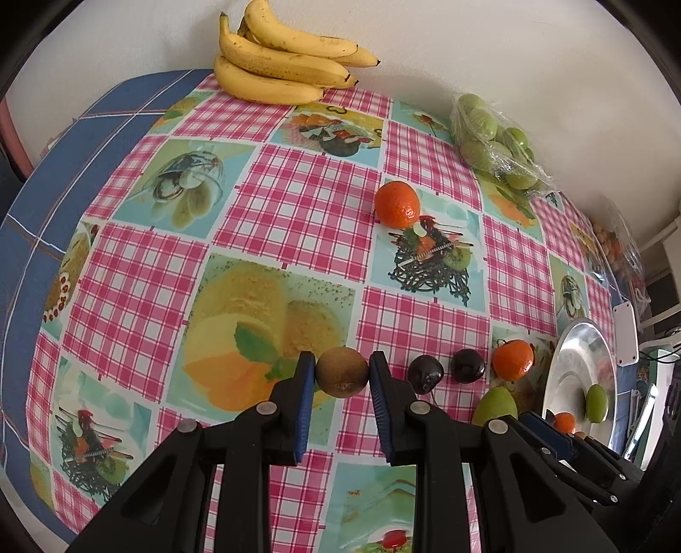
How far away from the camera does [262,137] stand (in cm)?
23.1

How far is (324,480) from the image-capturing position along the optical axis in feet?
0.467

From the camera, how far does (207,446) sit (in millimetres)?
62

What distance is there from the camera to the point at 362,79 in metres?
0.298

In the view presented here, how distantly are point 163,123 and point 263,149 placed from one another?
0.525 feet

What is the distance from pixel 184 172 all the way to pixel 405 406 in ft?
0.851

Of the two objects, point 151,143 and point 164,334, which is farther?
point 151,143

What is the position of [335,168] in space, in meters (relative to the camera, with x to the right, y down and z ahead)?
(-0.004, -0.119, 0.232)

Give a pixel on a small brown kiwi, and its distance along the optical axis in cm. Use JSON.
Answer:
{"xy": [342, 378], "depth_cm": 11.1}

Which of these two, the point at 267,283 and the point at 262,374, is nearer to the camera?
the point at 262,374

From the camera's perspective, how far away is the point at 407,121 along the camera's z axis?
301 millimetres

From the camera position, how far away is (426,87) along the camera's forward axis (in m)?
0.294

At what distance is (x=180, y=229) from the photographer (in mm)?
181

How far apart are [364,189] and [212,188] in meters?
0.140

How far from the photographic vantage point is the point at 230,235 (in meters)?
0.189

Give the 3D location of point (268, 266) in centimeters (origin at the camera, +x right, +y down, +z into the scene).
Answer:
(-5.2, -1.9, 18.6)

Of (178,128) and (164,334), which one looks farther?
(178,128)

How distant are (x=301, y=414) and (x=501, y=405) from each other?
0.531 ft
